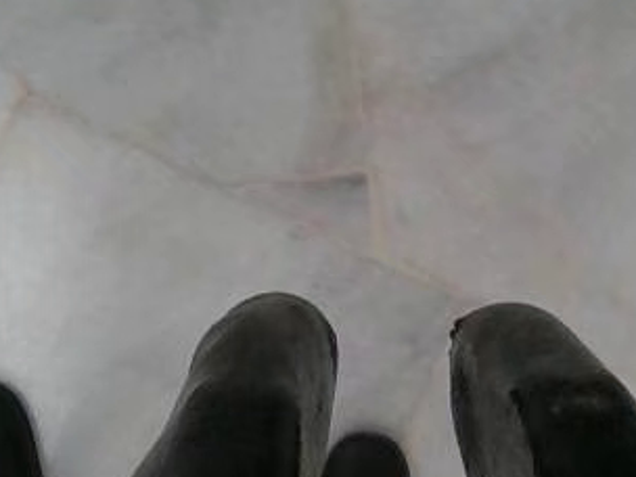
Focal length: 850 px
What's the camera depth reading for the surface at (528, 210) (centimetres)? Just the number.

63.0

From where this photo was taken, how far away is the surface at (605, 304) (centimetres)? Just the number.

61.9

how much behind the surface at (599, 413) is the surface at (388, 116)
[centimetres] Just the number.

57.8

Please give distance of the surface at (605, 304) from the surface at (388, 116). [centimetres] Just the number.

21.7

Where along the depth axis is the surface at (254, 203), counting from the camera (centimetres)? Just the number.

65.0

